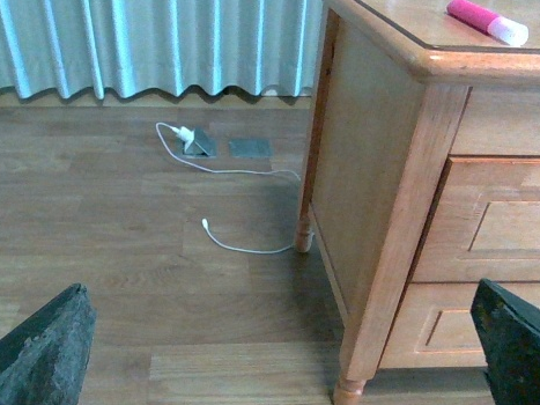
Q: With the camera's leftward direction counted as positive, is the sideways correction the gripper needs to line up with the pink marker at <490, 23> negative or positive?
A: negative
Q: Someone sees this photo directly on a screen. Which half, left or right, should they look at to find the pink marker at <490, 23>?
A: right
